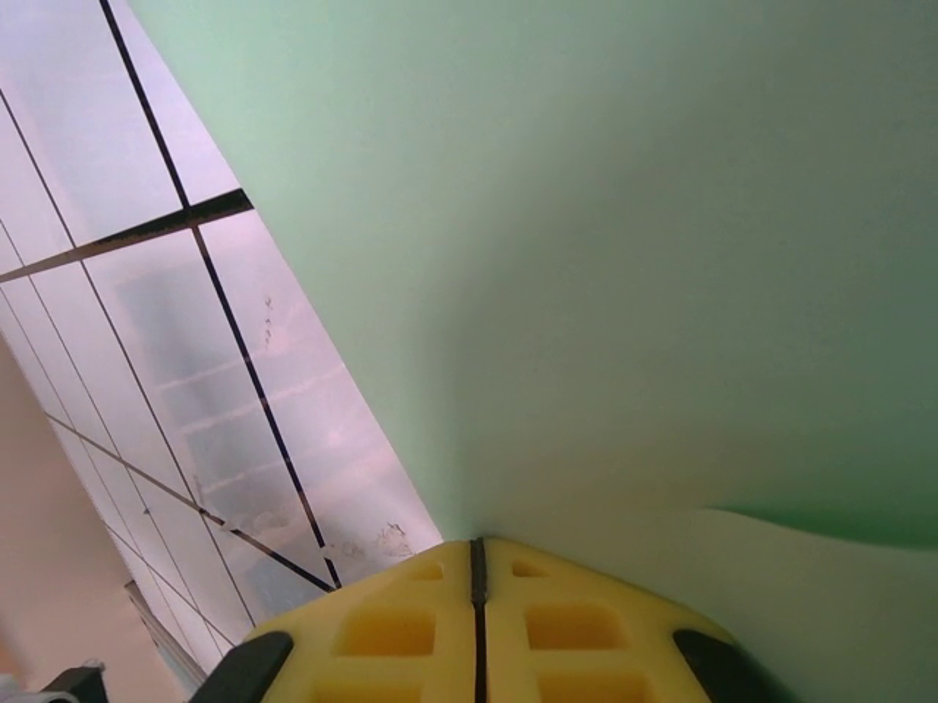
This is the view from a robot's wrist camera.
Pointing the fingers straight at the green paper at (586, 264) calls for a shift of 10 mm to the right and 54 mm up.
